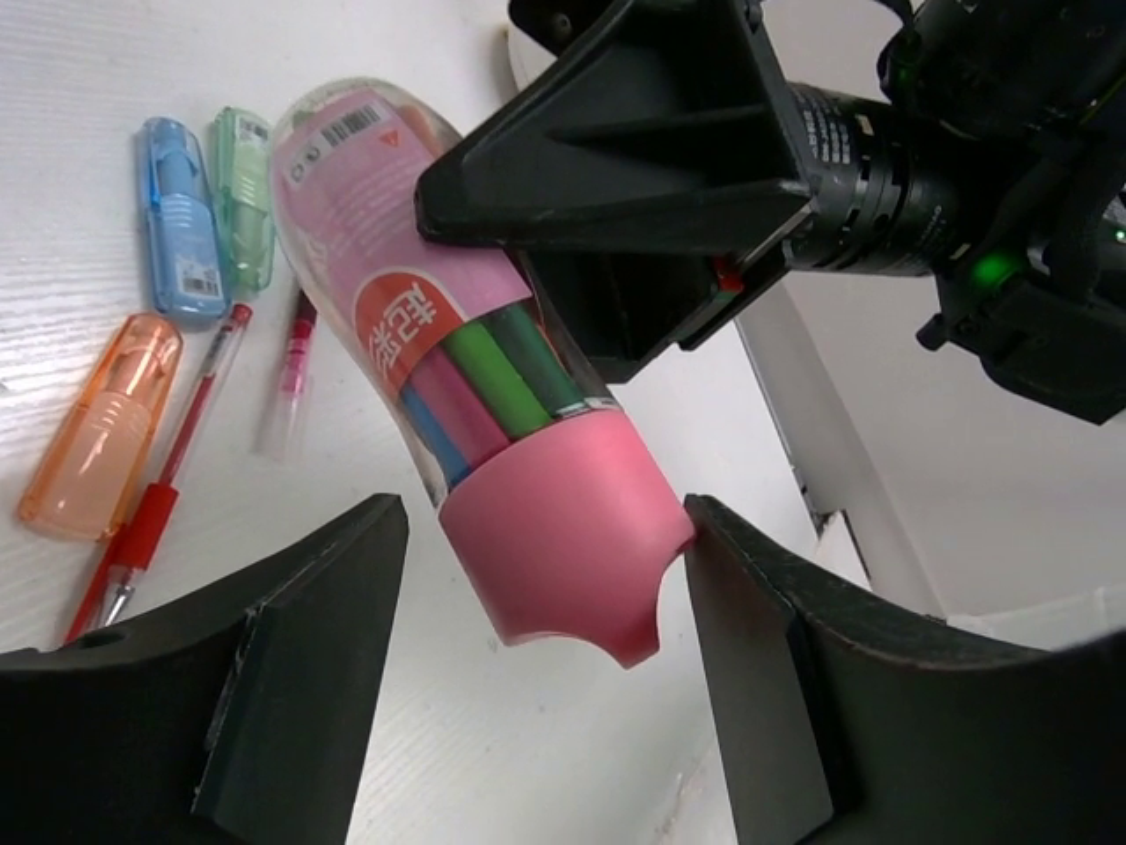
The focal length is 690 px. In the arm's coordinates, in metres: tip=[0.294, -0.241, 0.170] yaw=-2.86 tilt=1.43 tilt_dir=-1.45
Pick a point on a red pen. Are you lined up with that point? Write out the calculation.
Red pen: at (127, 558)
Spot straight below the gripper: (213, 614)
Error right in the picture: about -0.035 m
Error up in the picture: about 0.011 m
Picture right, in the arm's axes = (cos(yaw), sin(yaw)) = (cos(-2.86), sin(-2.86)) = (-0.961, -0.278)
Picture up, in the arm's axes = (-sin(yaw), cos(yaw)) = (0.278, -0.961)
Move = error right * picture right + error up * picture up = -0.035 * (-0.961, -0.278) + 0.011 * (0.278, -0.961) = (0.037, -0.001) m
Goal = tip + move = (0.294, -0.241) + (0.037, -0.001) = (0.331, -0.242) m
Length of the move = sqrt(0.037^2 + (-0.001)^2) = 0.037 m
Lined up (within 0.02 m)? 0.037 >= 0.02, so no
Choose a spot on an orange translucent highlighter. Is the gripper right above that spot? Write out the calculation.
Orange translucent highlighter: at (76, 500)
Spot straight below the gripper: (213, 614)
Error right in the picture: about -0.054 m
Error up in the picture: about 0.024 m
Picture right, in the arm's axes = (cos(yaw), sin(yaw)) = (cos(-2.86), sin(-2.86)) = (-0.961, -0.278)
Picture up, in the arm's axes = (-sin(yaw), cos(yaw)) = (0.278, -0.961)
Move = error right * picture right + error up * picture up = -0.054 * (-0.961, -0.278) + 0.024 * (0.278, -0.961) = (0.059, -0.008) m
Goal = tip + move = (0.294, -0.241) + (0.059, -0.008) = (0.353, -0.249) m
Length of the move = sqrt(0.059^2 + (-0.008)^2) = 0.060 m
Lined up (within 0.02 m)? 0.060 >= 0.02, so no
